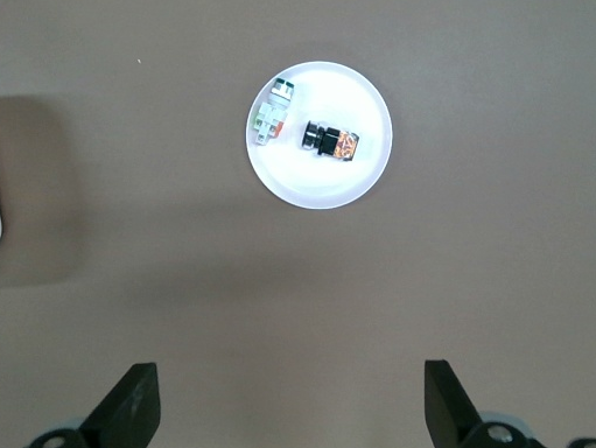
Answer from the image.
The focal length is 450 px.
point-to-point distance the plate at (295, 184)–the switch at (330, 144): 74 millimetres
the spot at (110, 330) camera depth: 654 millimetres
distance from camera to the spot at (491, 420): 634 millimetres
range to the switch at (330, 144): 553 millimetres
range to the plate at (295, 184): 590 millimetres
sensor-to-spot at (215, 407) distance: 664 millimetres
nearer of the spot at (472, 415) and the spot at (253, 414): The spot at (472, 415)
straight-line distance the spot at (372, 398) to the spot at (584, 433): 306 millimetres
